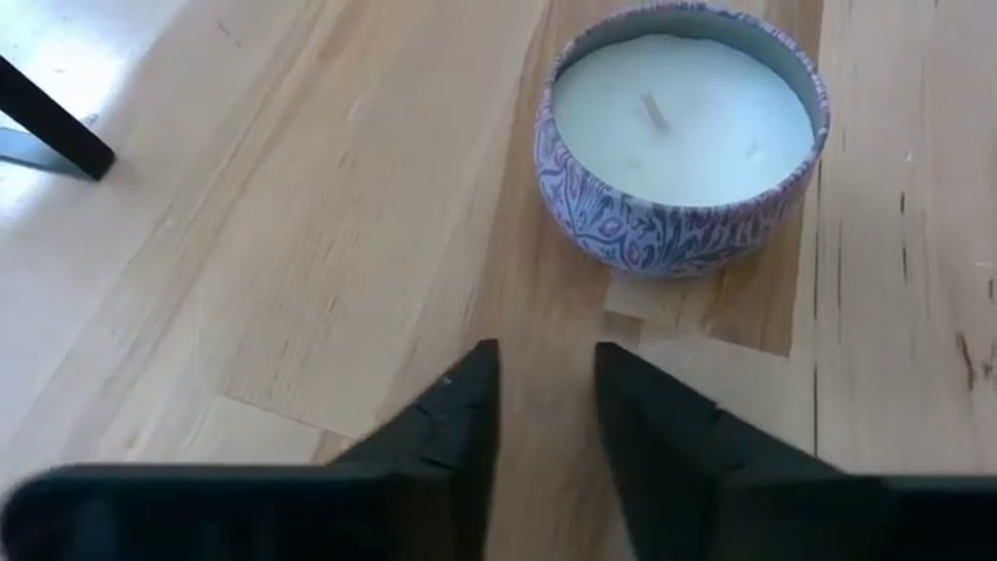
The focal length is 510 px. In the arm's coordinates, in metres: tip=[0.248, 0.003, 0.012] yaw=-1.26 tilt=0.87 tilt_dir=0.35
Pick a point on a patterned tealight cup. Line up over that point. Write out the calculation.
Patterned tealight cup: at (683, 139)
Going straight down, the gripper lands at: (546, 388)
Gap right in the picture ≈ 0.033 m
Gap up in the picture ≈ 0.049 m
Picture right, in the arm's axes = (cos(yaw), sin(yaw)) = (cos(-1.26), sin(-1.26)) = (0.306, -0.952)
Picture up, in the arm's axes = (-sin(yaw), cos(yaw)) = (0.952, 0.306)
Move = gap right · picture right + gap up · picture up = 0.033 · (0.306, -0.952) + 0.049 · (0.952, 0.306) = (0.057, -0.016) m
Goal = tip + move = (0.248, 0.003) + (0.057, -0.016) = (0.305, -0.013) m
Length of the move = √(0.057² + (-0.016)²) = 0.059 m
Lined up before moving (within 0.02 m)? 0.059 ≥ 0.02, so no
